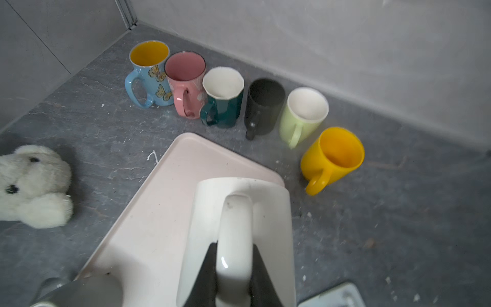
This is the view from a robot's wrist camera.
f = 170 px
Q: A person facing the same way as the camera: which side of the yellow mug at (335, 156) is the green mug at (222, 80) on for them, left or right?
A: left
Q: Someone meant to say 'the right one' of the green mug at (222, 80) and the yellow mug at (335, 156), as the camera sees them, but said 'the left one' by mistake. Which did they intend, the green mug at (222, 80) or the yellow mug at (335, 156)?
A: the yellow mug
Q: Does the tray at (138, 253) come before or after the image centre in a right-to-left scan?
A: after
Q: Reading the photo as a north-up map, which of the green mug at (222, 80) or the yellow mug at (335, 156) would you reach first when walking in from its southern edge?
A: the yellow mug
